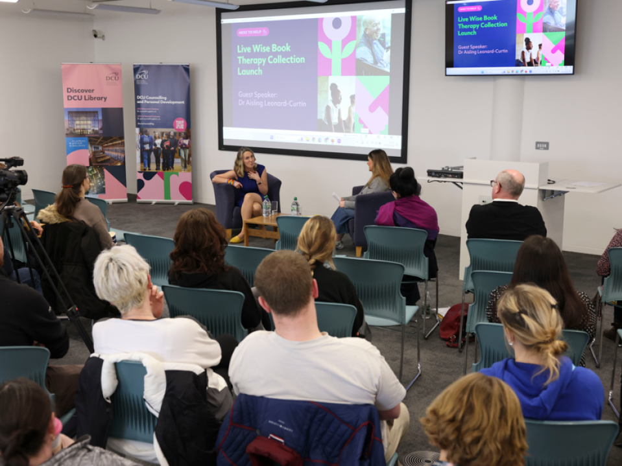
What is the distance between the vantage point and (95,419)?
204 centimetres

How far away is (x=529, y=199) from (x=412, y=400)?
285cm

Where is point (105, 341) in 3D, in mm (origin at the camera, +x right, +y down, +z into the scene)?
(-736, 388, 2123)

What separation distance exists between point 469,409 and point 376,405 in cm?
65

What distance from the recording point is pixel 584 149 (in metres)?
6.58

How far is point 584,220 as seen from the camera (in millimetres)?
6760

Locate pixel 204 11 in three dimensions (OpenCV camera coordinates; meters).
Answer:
(-1.67, -3.47, 9.28)

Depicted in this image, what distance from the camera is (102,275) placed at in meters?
2.22

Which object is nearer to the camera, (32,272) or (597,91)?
(32,272)

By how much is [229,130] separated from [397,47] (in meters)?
3.06

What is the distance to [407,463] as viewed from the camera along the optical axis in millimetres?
2621

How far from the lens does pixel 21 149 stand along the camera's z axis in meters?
10.1

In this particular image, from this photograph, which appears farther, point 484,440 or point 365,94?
point 365,94

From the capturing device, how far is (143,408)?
2.10 metres

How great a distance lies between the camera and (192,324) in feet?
7.11

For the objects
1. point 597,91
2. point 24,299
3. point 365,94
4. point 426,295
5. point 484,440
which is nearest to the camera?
point 484,440

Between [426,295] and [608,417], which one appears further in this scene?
[426,295]

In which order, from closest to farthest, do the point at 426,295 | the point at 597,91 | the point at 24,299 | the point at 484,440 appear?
1. the point at 484,440
2. the point at 24,299
3. the point at 426,295
4. the point at 597,91

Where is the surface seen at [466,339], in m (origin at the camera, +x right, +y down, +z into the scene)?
(0.90, 0.61, 3.41)

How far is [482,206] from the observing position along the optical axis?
14.1 ft

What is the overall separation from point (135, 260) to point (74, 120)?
8.42 meters

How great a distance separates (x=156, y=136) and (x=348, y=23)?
148 inches

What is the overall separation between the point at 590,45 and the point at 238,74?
4930 millimetres
